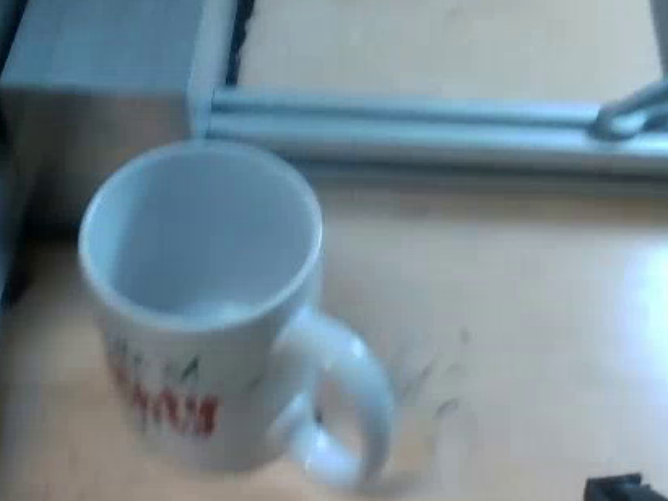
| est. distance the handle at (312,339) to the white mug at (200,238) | 85 millimeters |
